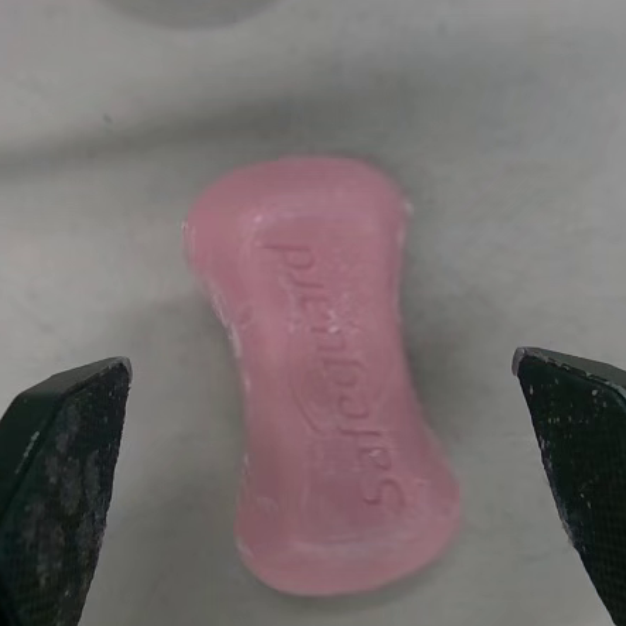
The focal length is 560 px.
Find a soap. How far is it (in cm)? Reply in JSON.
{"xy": [321, 387], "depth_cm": 10.1}
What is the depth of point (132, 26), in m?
0.125
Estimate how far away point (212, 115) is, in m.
0.124
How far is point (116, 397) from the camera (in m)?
0.091
